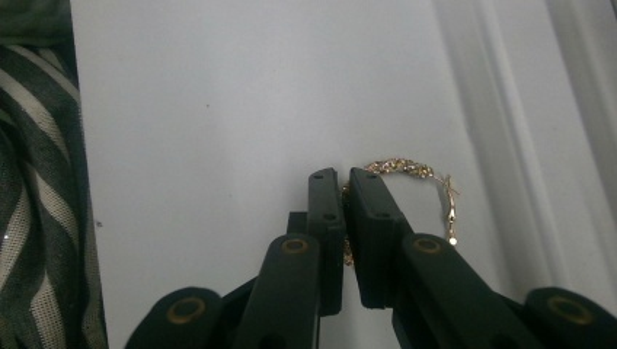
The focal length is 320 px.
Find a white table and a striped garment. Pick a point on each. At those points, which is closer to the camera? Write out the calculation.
White table: pixel (220, 109), depth ≈ 11.7 cm
Striped garment: pixel (32, 181), depth ≈ 14.6 cm
Compare the depths: 11.7 < 14.6
Answer: white table
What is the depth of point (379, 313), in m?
0.108
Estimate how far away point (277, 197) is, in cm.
11.3
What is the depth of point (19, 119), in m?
0.156
